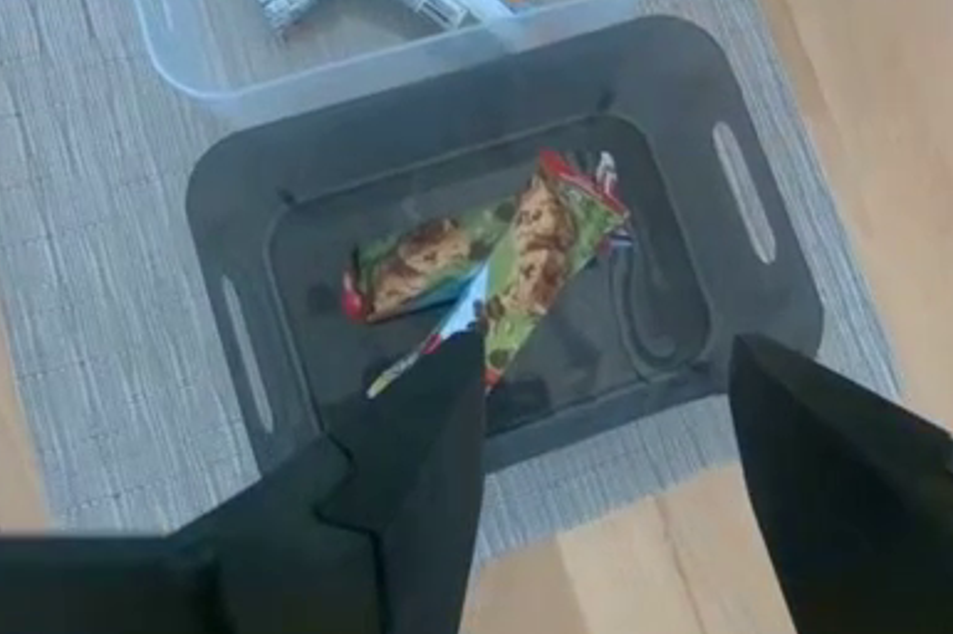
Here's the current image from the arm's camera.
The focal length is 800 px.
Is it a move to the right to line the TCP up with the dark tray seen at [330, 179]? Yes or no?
No.
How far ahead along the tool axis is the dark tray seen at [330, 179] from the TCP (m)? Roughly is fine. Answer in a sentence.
The remaining forward travel before the fingers are even with the dark tray seen at [330, 179] is 0.23 metres.
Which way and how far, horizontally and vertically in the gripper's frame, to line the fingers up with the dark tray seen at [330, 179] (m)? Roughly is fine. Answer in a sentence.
Move the gripper 0.09 metres to the left and 0.04 metres down.
